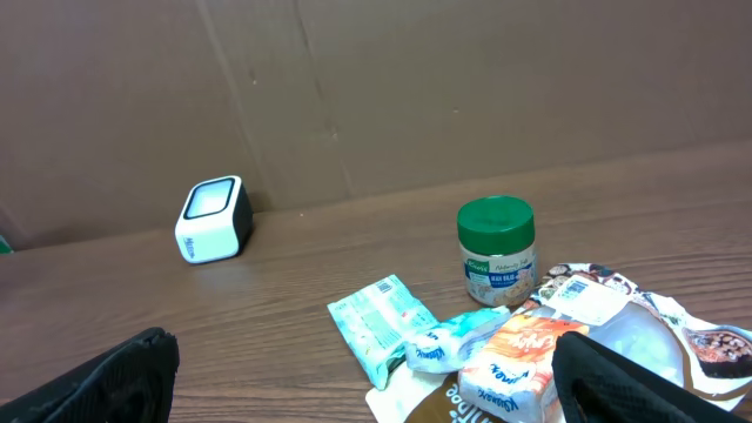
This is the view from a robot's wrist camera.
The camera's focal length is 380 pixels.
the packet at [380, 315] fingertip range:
254 mm
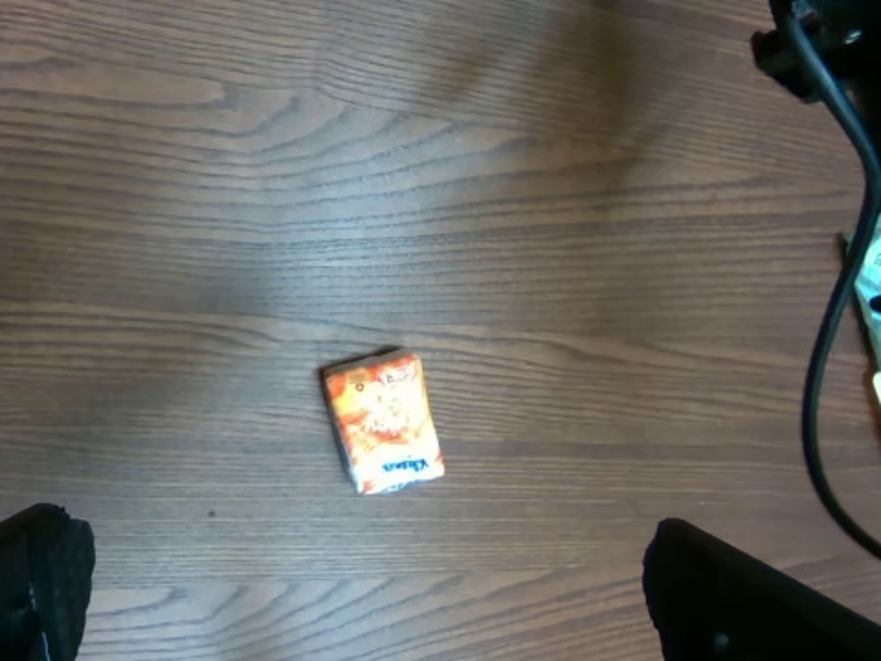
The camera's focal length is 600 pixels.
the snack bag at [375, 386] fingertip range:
230 mm
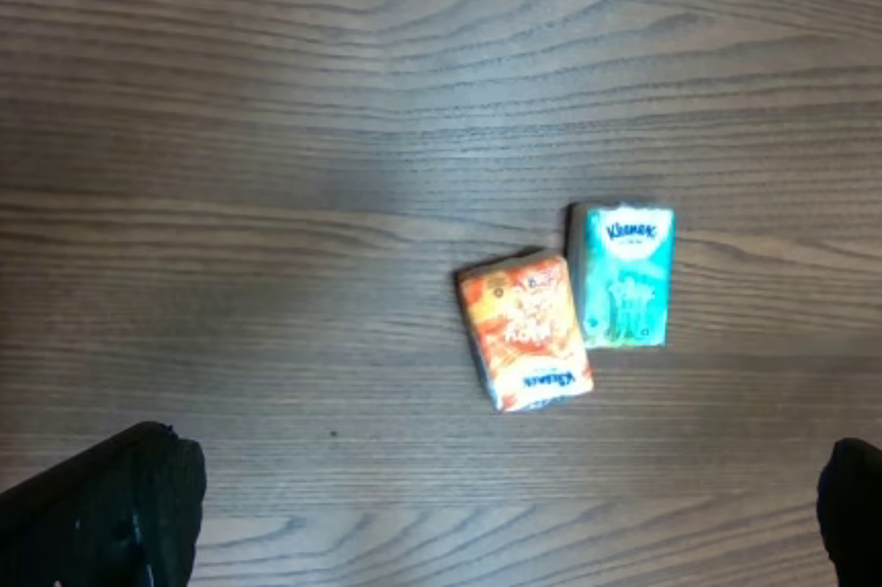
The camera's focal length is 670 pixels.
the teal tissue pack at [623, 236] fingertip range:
250 mm
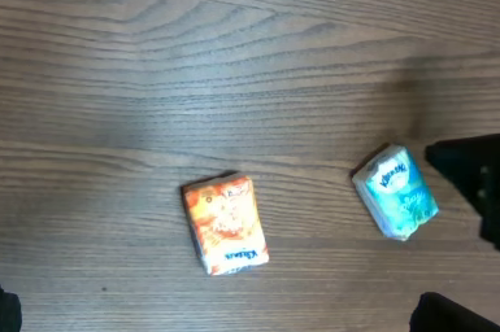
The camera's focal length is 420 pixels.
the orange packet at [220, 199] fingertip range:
230 mm
